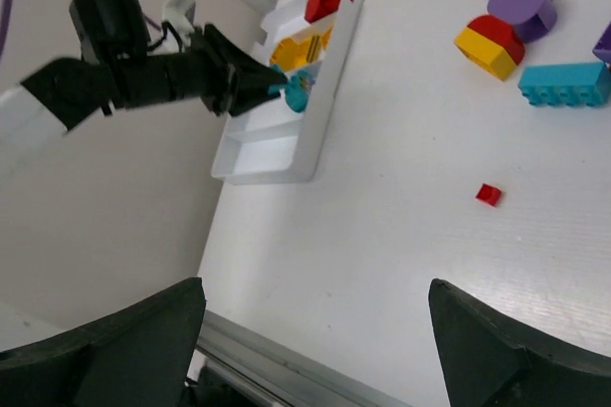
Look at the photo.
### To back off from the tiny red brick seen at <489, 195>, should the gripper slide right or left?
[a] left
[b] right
[a]

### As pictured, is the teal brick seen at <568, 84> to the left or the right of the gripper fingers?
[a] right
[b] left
[a]

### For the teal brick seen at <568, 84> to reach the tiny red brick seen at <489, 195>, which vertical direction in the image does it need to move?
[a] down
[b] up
[a]

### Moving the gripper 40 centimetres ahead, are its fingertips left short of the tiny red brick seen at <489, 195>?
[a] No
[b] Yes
[a]

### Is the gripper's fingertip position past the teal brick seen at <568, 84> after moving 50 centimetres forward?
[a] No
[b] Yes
[b]

